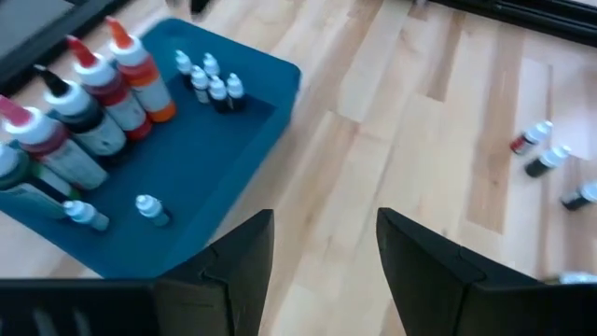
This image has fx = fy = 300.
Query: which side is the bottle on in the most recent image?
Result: left
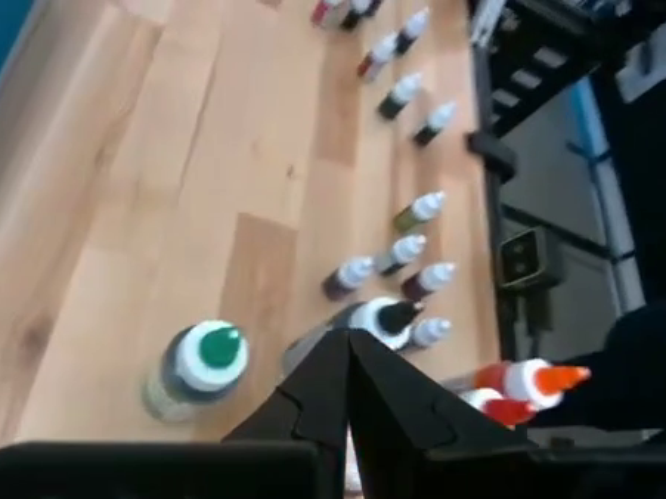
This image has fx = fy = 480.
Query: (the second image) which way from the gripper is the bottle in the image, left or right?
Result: left
